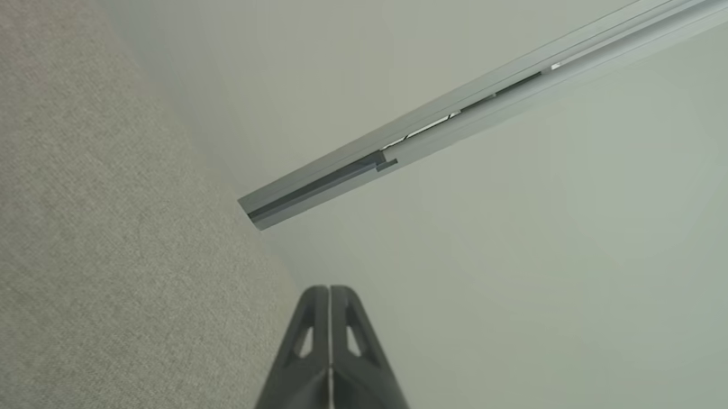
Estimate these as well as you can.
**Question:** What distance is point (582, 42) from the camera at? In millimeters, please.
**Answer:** 648mm

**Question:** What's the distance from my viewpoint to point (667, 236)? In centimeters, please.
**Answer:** 77.6cm

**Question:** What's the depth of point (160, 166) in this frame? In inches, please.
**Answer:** 11.9in

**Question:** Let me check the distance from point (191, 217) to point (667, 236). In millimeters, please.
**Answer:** 793mm

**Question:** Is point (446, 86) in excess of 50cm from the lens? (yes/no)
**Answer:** yes

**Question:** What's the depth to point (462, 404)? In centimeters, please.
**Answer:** 92.6cm

